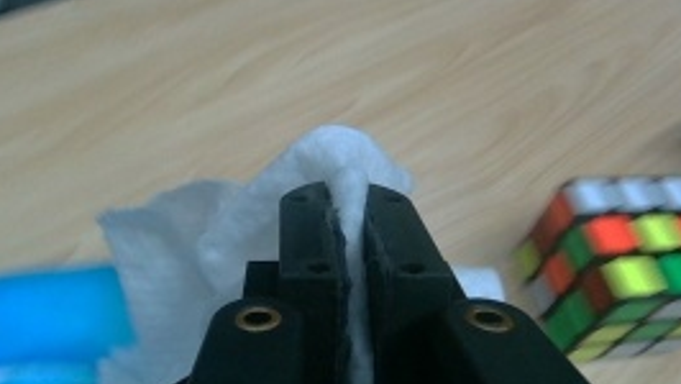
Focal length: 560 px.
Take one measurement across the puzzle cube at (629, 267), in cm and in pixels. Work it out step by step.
Actual span ≈ 8.0 cm
Endpoints: (587, 181), (670, 348)
Span in the image = √((670 − 587)² + (348 − 181)²) = 186 px
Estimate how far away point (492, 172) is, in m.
0.301
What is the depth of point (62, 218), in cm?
27.1
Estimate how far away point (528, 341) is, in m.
0.068
